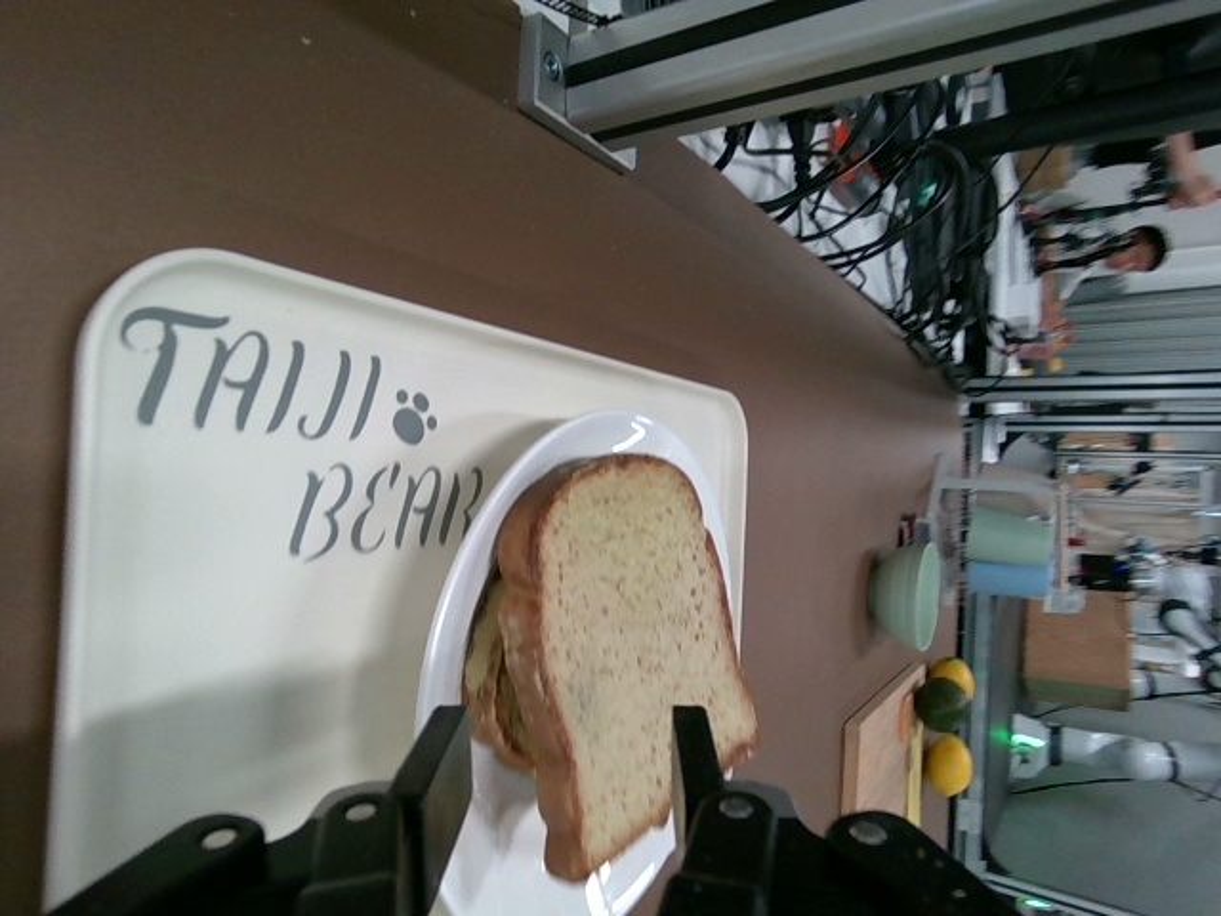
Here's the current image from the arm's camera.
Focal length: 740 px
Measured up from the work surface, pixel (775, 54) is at ten centimetres.
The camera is twenty centimetres above the work surface.
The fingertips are eleven centimetres off the work surface.
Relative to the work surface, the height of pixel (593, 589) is five centimetres.
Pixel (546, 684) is five centimetres above the work surface.
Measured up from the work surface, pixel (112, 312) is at zero centimetres.
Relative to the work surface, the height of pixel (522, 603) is four centimetres.
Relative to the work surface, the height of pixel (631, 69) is four centimetres.
